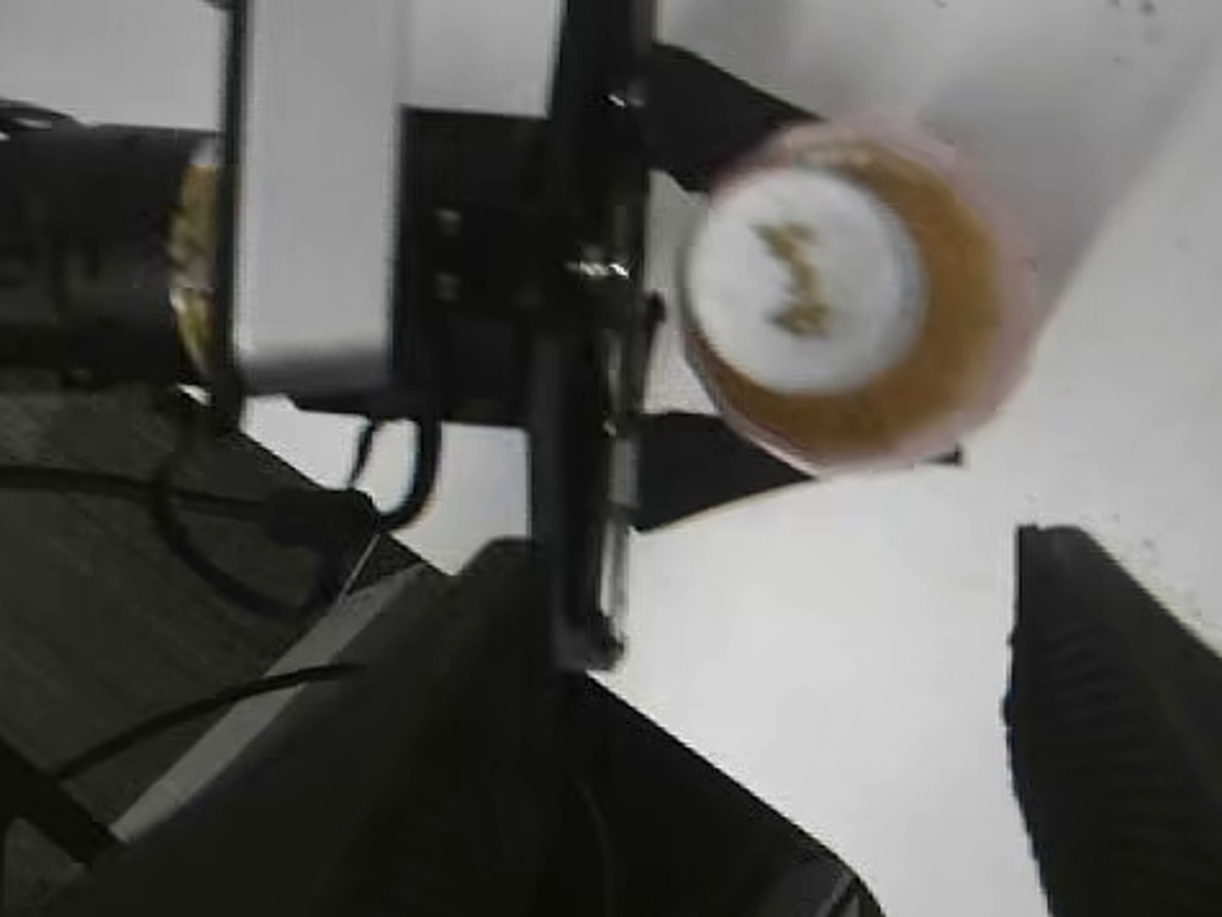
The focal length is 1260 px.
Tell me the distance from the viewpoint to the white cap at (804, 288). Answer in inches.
6.4
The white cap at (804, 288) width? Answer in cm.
3.1
